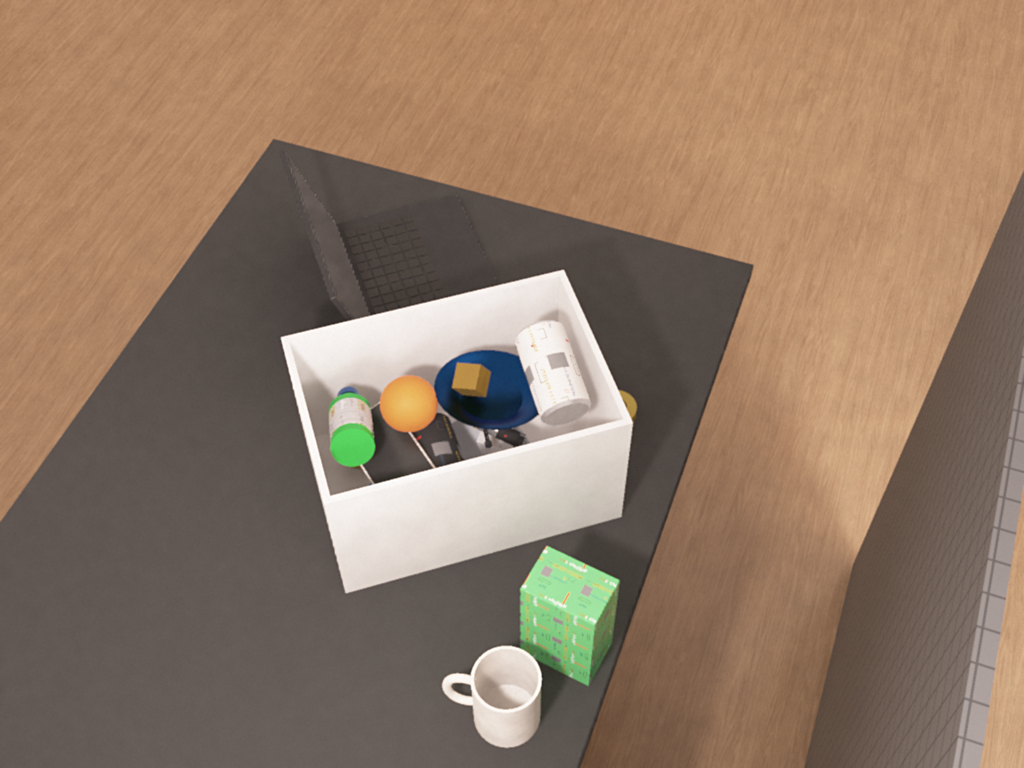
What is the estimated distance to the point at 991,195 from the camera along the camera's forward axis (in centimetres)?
315.6

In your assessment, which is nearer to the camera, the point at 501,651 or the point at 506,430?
the point at 501,651

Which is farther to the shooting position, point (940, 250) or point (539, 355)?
point (940, 250)

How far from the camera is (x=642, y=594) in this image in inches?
98.27

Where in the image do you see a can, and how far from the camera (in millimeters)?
(552, 372), 1567 millimeters

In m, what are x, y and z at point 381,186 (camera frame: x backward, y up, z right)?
(-2.076, 0.326, -0.216)

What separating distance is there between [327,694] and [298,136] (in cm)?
206.7

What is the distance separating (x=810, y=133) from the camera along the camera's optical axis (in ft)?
10.819

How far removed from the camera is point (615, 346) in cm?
187.0

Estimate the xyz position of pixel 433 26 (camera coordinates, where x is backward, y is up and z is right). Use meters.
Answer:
(-3.576, 1.017, -0.223)

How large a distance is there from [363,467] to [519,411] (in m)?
0.215

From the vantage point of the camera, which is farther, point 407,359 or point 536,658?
point 407,359

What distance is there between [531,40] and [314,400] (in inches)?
82.77

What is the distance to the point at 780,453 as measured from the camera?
2.695 meters

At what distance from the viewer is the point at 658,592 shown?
2.499 metres

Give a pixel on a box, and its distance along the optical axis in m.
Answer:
(567, 614), 1.430 m

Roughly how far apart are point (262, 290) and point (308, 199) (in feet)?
0.580

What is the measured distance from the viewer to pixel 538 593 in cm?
143.9

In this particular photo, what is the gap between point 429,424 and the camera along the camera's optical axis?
1.655 m
